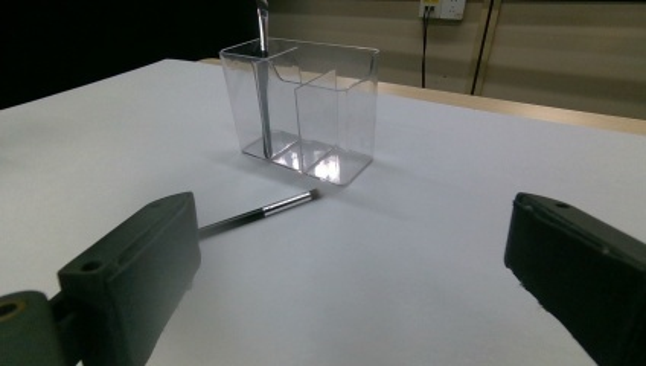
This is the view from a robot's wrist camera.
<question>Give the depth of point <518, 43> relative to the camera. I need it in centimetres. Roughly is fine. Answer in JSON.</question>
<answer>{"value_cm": 124}</answer>
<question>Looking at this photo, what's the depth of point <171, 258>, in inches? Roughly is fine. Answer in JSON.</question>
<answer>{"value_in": 3}</answer>
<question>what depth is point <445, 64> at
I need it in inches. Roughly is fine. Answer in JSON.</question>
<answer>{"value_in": 55}</answer>
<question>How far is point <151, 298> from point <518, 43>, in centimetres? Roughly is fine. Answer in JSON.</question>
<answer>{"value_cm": 151}</answer>
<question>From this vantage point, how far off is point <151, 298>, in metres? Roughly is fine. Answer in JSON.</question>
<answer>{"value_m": 0.07}</answer>
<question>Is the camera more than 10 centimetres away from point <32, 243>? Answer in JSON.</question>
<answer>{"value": true}</answer>
